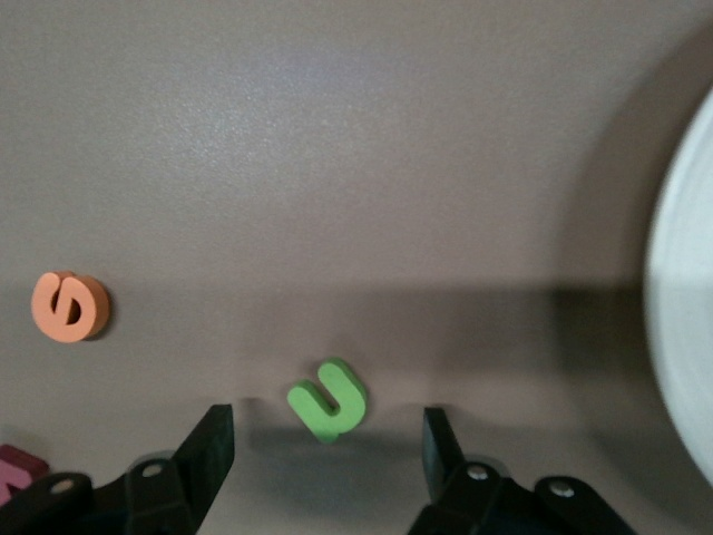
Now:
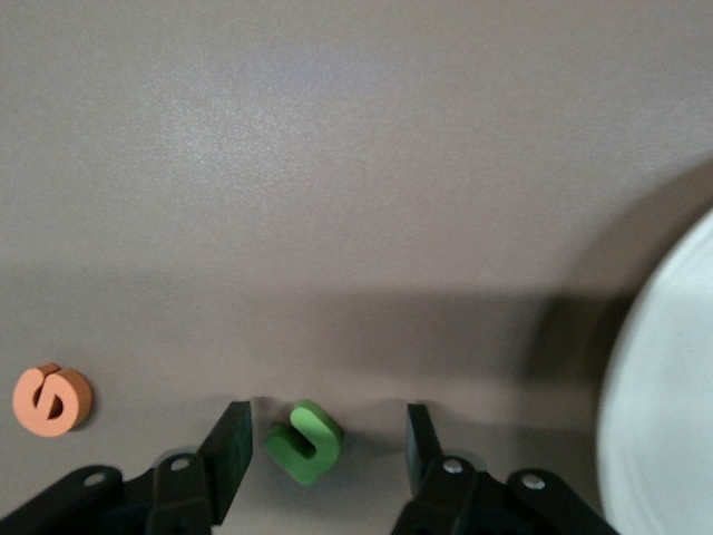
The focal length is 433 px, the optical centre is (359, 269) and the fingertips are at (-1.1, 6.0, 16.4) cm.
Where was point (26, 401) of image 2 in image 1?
[44, 305]
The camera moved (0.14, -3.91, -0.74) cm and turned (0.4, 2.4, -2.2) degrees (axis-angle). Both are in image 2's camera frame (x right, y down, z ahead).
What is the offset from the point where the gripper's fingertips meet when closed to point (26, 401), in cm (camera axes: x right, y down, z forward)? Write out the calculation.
Match in image 1: (44, 305)
Lens distortion: small
With the camera's turn undone = (44, 305) rotated by (-0.4, -2.4, 2.2) degrees = (14, 296)
Shift in y = 296 - 401 = -105 px
Pixels from centre = 296 - 269 = 27 px
Depth = (focal length × move down - pixels from centre × move ahead) / shift = (433 × (-3.91) - 27 × (-0.74)) / (-105) = (-1693.03 - (-19.98)) / (-105) = -1673.05 / (-105) = 15.9 cm
Right of the camera ≈ -12.4 cm
Down from the camera ≈ 4.9 cm
From the fingertips = (right, down, depth) - fingertips = (-12.4, 4.9, 15.9) - (-1.1, 6.0, 16.4) = (-11.3, -1.1, -0.5) cm
Between the fingers? no
